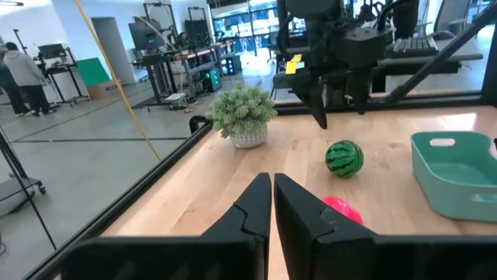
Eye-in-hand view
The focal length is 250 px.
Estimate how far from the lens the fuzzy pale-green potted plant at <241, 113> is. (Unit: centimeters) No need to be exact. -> ~52 centimeters
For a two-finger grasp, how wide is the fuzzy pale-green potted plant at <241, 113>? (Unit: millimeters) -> ~129 millimeters
